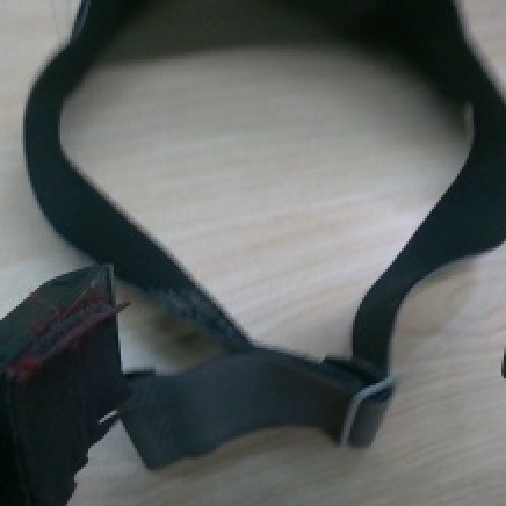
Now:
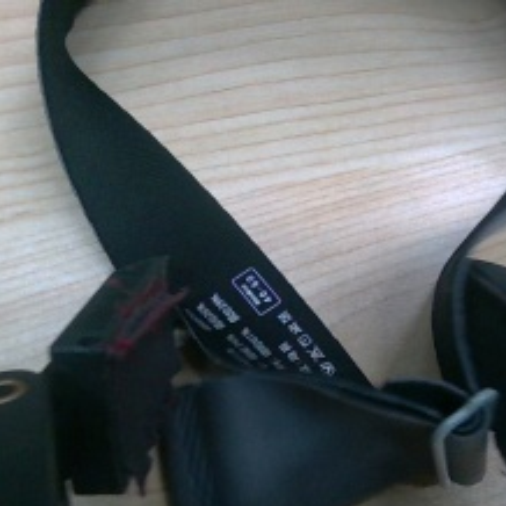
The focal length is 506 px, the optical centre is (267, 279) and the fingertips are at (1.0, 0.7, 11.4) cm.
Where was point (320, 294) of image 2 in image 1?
[261, 307]
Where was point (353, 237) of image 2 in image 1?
[288, 264]
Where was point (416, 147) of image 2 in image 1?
[337, 194]
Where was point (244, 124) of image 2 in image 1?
[200, 180]
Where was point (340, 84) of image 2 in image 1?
[275, 148]
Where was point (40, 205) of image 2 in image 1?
[36, 247]
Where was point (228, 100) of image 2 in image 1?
[188, 163]
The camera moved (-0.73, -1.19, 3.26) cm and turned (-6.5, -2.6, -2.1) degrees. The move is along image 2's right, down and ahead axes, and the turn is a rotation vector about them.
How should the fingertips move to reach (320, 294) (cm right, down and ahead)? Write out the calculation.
Same point in image 1: (261, 307)
Lens distortion: small
With the camera's turn undone = (261, 307) rotated by (6.5, 2.6, 2.1) degrees = (284, 250)
Shift in y = 250 − 294 = -44 px
Pixels from centre = 250 − 279 = -29 px
Depth = (focal length × move down − pixels from centre × move ahead) / shift = (506 × (-1.19) − (-29) × 3.26) / (-44) = (-602.14 − (-94.54)) / (-44) = -507.6 / (-44) = 11.5 cm
Right of the camera = (x − centre x) × depth / focal length = (320 − 267) × 11.5 / 506 = 1.2 cm
Down from the camera = (y − centre y) × depth / focal length = (294 − 279) × 11.5 / 506 = 0.3 cm
From the fingertips = (right, down, depth) − fingertips = (1.2, 0.3, 11.5) − (1.0, 0.7, 11.4) = (0.2, -0.4, 0.1) cm
If I closed now, would that point be between the fingertips? yes
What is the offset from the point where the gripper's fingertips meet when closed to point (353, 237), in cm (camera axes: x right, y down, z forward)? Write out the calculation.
Same point in image 1: (288, 264)
Lens distortion: small
With the camera's turn undone = (288, 264) rotated by (6.5, 2.6, 2.1) degrees = (313, 207)
Shift in x = 313 − 353 = -40 px
Pixels from centre = 313 − 267 = 46 px
Depth = (focal length × move right − pixels from centre × move ahead) / shift = (506 × (-0.73) − 46 × 3.26) / (-40) = (-369.38 − 149.96) / (-40) = -519.34 / (-40) = 13.0 cm
Right of the camera = (x − centre x) × depth / focal length = (353 − 267) × 13.0 / 506 = 2.2 cm
Down from the camera = (y − centre y) × depth / focal length = (237 − 279) × 13.0 / 506 = -1.1 cm
From the fingertips = (right, down, depth) − fingertips = (2.2, -1.1, 13.0) − (1.0, 0.7, 11.4) = (1.2, -1.8, 1.6) cm
If I closed now, would that point be between the fingertips? no
